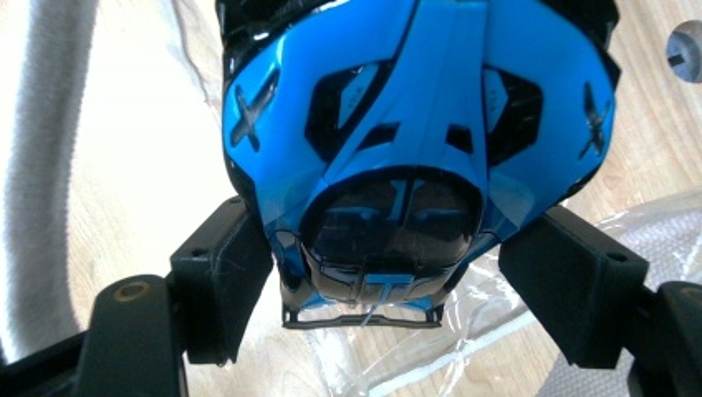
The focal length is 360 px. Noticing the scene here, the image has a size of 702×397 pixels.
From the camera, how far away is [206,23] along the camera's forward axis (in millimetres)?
250

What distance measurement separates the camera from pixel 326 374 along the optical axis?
255 mm

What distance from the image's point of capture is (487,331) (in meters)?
0.266

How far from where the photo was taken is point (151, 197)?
0.245 metres

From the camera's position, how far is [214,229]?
0.079 metres

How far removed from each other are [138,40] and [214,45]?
0.051 meters

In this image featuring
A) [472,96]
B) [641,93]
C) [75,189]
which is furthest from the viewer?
[641,93]

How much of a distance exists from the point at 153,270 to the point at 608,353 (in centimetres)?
25.5

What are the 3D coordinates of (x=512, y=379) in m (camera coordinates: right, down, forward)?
(0.121, 0.136, 0.268)

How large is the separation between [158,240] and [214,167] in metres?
0.063

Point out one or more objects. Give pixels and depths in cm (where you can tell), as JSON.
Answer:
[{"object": "white strap", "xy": [50, 166]}, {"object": "snap", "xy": [684, 52], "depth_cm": 28.3}, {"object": "bag", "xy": [462, 323], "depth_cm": 26.5}, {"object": "toy car", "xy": [419, 141], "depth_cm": 5.6}]

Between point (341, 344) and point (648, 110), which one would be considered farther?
point (648, 110)

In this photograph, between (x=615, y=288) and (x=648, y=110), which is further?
(x=648, y=110)

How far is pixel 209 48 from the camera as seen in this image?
0.819 feet

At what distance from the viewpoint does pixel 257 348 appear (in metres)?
0.251

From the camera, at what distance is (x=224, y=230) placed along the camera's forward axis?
77 millimetres

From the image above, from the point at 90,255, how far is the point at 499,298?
29.0 cm

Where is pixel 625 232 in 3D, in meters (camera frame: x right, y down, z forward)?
(0.213, 0.027, 0.277)
